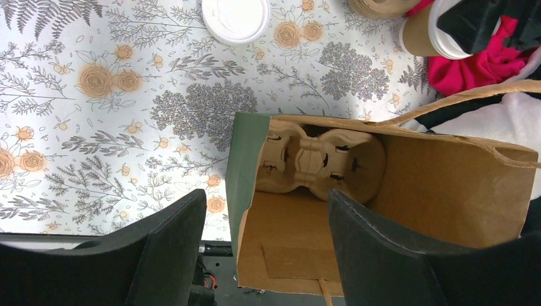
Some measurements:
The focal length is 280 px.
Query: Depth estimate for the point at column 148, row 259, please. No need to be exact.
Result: Approximately 3 in.
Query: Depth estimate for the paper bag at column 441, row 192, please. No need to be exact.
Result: Approximately 11 in.
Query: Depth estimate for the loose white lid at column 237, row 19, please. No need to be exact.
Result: Approximately 15 in.
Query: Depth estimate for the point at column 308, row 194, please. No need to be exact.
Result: Approximately 17 in.
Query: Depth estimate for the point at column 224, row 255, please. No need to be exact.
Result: Approximately 18 in.
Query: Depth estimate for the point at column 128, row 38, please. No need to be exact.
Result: Approximately 15 in.
